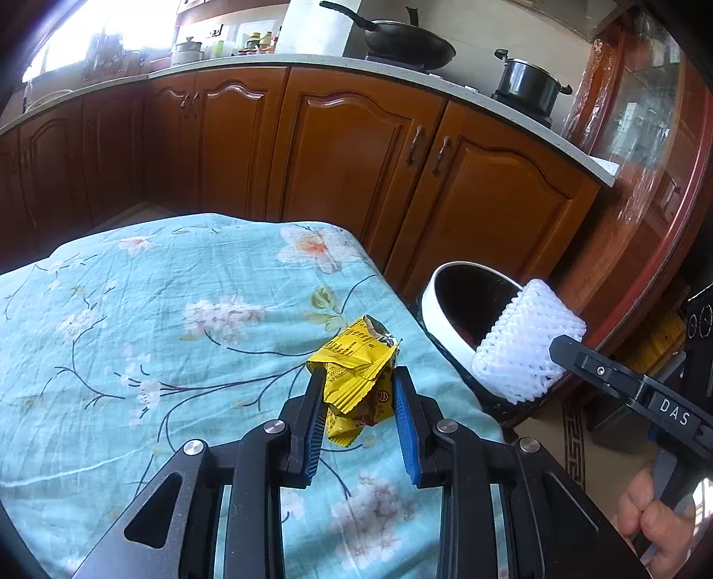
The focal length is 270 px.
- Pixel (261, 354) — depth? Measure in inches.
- 8.1 in
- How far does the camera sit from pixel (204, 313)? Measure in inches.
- 8.6 in
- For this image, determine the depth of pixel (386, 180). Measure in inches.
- 26.9 in
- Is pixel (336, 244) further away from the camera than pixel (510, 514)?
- yes
